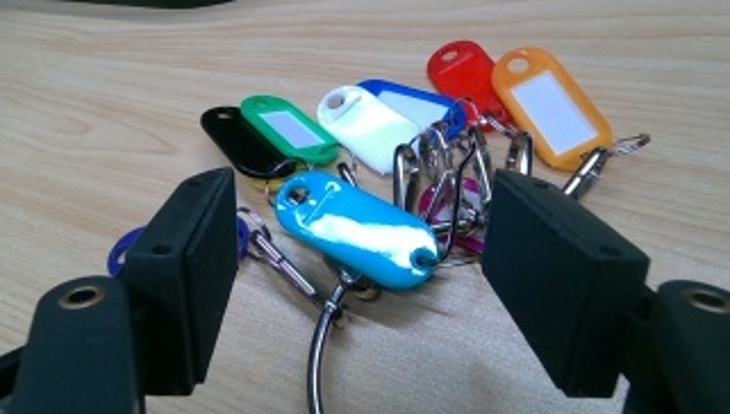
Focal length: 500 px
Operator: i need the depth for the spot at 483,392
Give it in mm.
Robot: 122 millimeters
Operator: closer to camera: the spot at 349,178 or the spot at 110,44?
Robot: the spot at 349,178
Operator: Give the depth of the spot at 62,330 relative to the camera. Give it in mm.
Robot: 59 millimeters
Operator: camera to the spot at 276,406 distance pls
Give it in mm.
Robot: 123 millimeters
